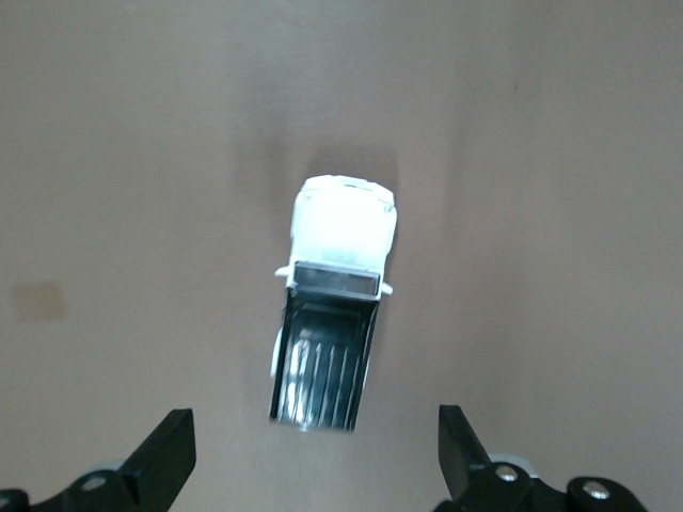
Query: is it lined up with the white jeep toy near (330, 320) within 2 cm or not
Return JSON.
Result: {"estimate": false}
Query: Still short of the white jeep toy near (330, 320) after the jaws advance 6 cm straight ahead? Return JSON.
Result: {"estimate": false}
